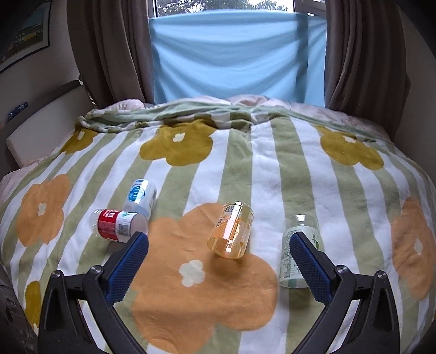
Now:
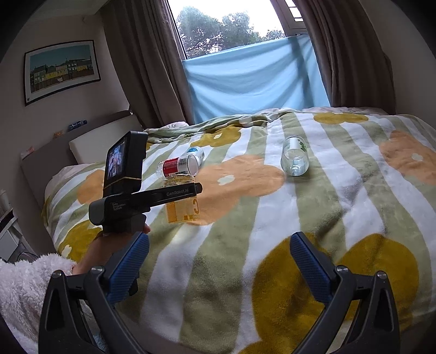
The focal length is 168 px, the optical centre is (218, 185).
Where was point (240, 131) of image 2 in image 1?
[212, 136]
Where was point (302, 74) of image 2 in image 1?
[301, 59]
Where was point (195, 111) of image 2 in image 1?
[155, 80]
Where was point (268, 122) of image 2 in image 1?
[252, 124]
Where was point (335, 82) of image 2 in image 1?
[342, 82]
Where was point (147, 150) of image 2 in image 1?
[88, 147]
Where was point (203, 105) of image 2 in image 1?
[166, 74]
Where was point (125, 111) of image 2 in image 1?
[73, 81]
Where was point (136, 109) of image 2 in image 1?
[86, 79]
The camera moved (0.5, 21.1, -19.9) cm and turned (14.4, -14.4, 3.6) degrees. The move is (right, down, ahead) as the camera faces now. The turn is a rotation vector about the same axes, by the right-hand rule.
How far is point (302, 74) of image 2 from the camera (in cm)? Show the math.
Match in image 1: (301, 59)
Lens distortion: too large to triangulate
Depth ≈ 91.8 cm
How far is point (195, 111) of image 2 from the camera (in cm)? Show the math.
Match in image 1: (155, 80)
Lens distortion: too large to triangulate
Depth ≈ 127.9 cm
